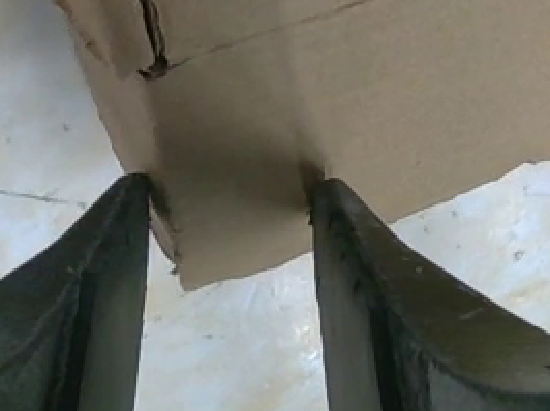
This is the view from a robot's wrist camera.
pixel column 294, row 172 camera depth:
6 in
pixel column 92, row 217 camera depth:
5 in
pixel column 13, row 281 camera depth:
4 in
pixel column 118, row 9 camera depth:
5 in
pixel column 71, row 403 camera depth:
3 in
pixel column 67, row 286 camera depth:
4 in
